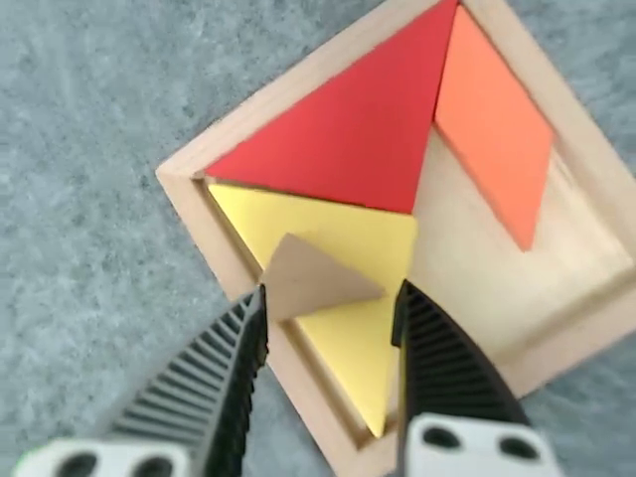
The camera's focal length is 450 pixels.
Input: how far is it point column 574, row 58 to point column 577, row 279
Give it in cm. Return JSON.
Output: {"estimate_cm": 7.1}
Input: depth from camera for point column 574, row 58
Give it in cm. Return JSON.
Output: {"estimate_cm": 14.4}
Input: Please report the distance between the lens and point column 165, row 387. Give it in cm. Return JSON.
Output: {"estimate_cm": 8.9}
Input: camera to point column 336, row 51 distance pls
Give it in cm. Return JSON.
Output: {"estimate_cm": 14.8}
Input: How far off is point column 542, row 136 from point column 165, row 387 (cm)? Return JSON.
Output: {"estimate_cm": 12.7}
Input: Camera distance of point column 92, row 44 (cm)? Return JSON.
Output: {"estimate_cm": 17.0}
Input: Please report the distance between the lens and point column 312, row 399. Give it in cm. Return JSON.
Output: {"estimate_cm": 15.0}
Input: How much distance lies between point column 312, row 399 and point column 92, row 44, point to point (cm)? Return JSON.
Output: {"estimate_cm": 15.3}
